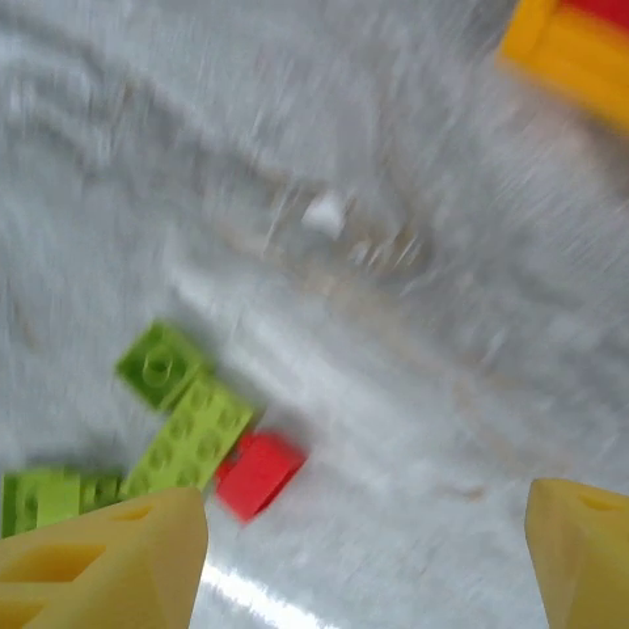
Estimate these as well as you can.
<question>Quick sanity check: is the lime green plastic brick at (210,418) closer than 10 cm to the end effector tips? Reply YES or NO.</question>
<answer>NO</answer>
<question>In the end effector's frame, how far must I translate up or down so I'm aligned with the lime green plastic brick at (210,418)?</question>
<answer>6.8 cm down</answer>
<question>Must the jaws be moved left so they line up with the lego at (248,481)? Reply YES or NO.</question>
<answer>YES</answer>
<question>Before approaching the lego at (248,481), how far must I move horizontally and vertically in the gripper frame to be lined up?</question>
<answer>4.6 cm left and 7.9 cm down</answer>
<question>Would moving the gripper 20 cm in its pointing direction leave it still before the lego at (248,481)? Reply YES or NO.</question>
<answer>NO</answer>
